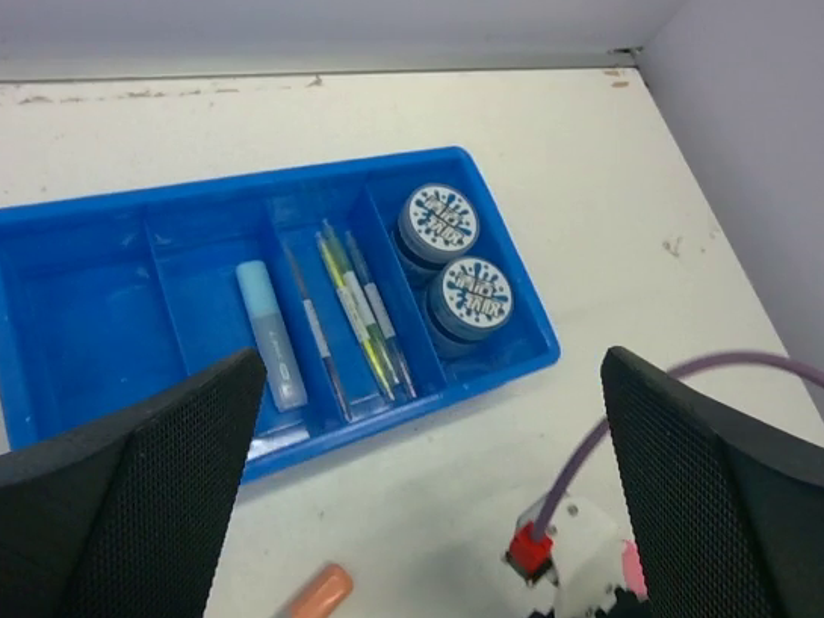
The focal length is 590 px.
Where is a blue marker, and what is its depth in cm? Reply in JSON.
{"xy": [269, 336], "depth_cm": 43.6}
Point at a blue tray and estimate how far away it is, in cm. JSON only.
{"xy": [56, 233], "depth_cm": 36.8}
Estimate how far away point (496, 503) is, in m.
0.475
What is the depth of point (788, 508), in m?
0.066
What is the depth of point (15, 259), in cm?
37.4
